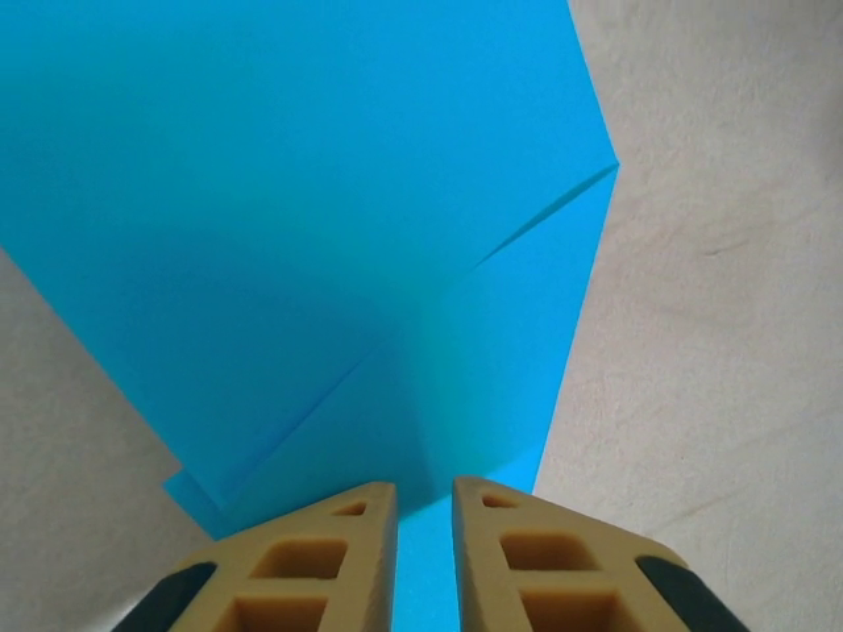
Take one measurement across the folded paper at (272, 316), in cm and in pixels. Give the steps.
Real size ≈ 9.1 cm
Edges: (61, 316), (580, 316)
Size in pixels = 580 − 61 = 519 px
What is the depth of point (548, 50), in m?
0.093
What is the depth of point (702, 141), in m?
0.114
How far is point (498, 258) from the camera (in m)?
0.096
